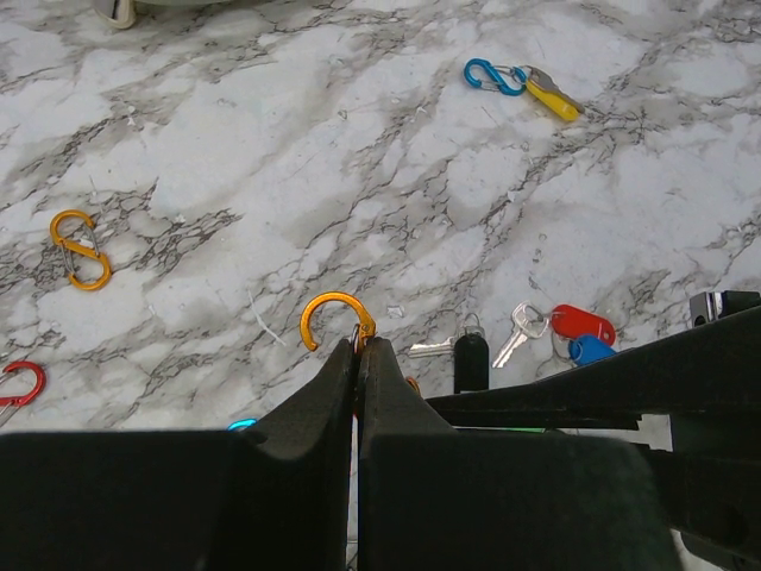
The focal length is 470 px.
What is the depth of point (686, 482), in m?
0.089
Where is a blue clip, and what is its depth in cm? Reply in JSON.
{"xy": [495, 71], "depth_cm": 35.1}
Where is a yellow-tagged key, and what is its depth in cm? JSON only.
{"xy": [540, 83], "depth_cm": 35.4}
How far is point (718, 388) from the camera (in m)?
0.089
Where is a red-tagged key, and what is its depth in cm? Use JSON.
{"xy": [568, 321], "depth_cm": 31.5}
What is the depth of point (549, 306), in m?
0.319
